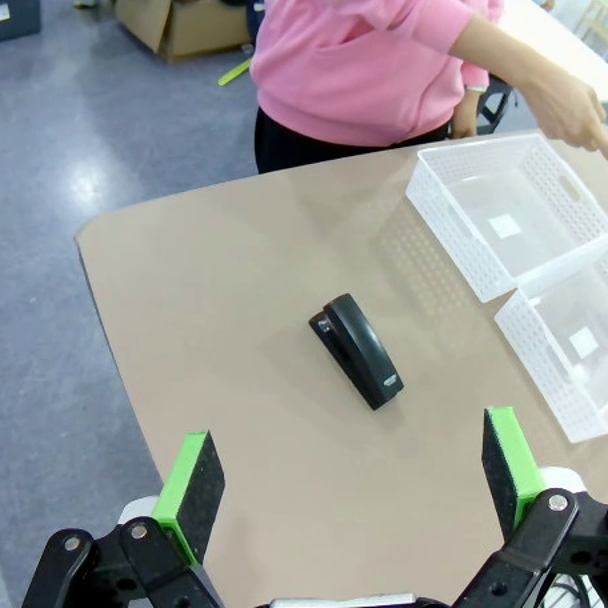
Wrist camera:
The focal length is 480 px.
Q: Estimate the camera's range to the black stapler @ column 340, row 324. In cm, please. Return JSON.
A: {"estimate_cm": 47.0}
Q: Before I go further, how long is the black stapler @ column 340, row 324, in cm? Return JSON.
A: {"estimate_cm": 11.2}
